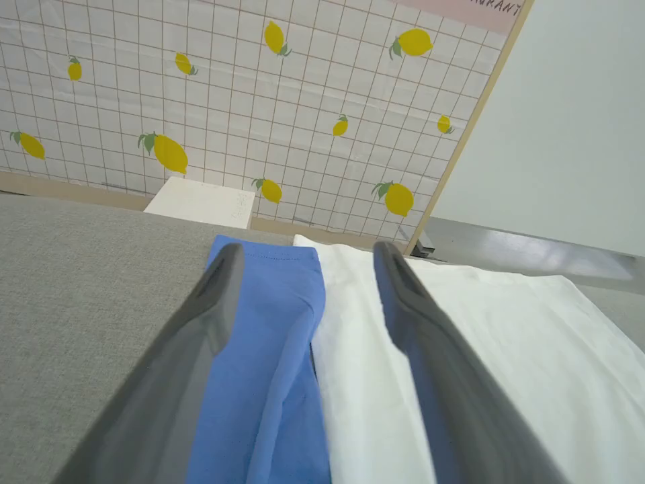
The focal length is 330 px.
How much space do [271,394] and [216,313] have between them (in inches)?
4.99

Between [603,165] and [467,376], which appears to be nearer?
[467,376]

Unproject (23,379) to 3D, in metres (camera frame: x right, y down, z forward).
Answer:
(-0.166, 0.077, 0.168)

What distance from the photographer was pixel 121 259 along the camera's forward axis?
26.2 centimetres

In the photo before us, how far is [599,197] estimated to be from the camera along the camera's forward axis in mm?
1121

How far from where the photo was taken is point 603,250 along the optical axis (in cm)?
140.3

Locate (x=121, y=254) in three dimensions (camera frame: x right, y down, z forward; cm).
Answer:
(-17.2, 1.1, 26.7)

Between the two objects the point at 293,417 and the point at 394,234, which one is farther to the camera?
the point at 394,234

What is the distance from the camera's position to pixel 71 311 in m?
0.210

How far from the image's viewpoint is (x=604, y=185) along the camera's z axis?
1094mm

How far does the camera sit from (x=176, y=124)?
715 mm

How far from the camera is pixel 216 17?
1.976 ft

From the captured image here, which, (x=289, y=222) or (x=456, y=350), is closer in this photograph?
(x=456, y=350)

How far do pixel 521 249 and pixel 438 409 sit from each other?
135.9 centimetres

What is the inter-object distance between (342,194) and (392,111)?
8.91 inches

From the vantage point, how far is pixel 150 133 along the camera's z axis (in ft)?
2.372

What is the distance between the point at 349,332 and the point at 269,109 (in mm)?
600
